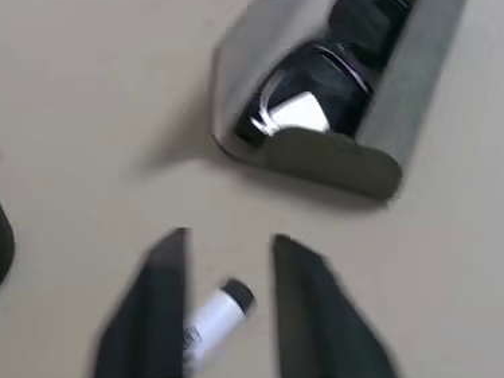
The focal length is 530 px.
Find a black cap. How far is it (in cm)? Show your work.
Pixel: (234, 288)
Endpoints: (227, 280), (251, 305)
Size in the image = √((251 − 227)² + (305 − 280)²) = 35 px
Physical size ≈ 1.3 cm
Distance from the camera = focal length × physical size ÷ size in the image = 530 × 1.3 ÷ 35 = 19.7 cm
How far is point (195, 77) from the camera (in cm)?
29.8
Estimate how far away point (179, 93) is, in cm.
28.9
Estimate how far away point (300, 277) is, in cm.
10.7
